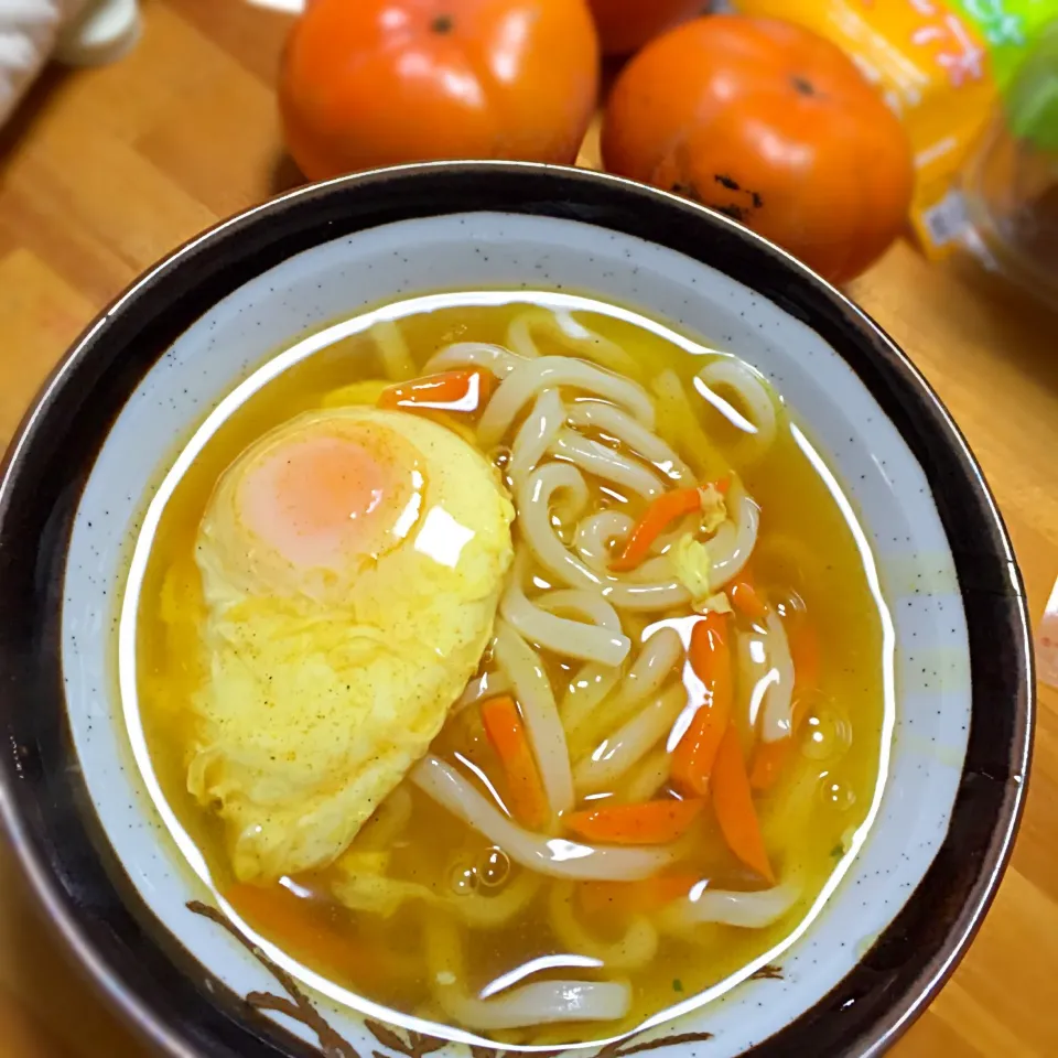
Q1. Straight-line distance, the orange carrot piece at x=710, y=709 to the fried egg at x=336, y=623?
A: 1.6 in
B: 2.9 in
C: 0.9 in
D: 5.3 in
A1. B

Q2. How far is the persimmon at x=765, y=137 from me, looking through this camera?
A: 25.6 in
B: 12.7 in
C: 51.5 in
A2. B

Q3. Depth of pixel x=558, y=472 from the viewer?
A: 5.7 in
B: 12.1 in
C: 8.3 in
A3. B

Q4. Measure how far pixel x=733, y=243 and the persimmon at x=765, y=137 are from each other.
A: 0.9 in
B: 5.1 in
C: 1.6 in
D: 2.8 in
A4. C

